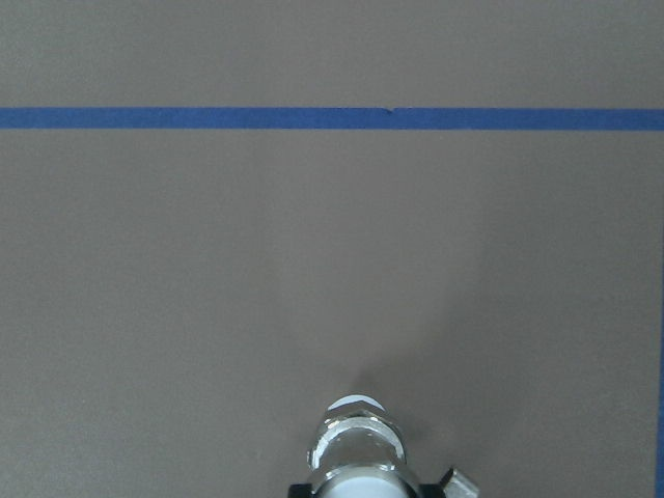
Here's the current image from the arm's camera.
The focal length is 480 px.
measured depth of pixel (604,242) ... 23.2 cm
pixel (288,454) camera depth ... 24.1 cm
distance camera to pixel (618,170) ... 22.9 cm
